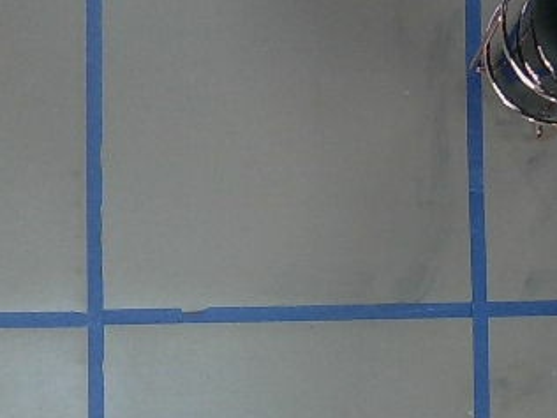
(1) I need the actual distance from pixel 460,6 to pixel 83,179, not the on-screen one.
Solution: 26.5 centimetres
(2) How far from pixel 2,365 is pixel 402,404?
Solution: 25.5 centimetres
(3) Pixel 550,295 is how far from pixel 526,177?
Solution: 7.7 centimetres
(4) distance from camera to pixel 526,177?
Solution: 50.8 centimetres
(5) Is the camera more than 25 centimetres away from pixel 2,365? (Y/N)
Solution: Y
(6) For this image, determine the depth of pixel 460,6.
Solution: 52.2 centimetres
(7) Tell me the distance from the camera to pixel 83,179.
Solution: 54.3 centimetres
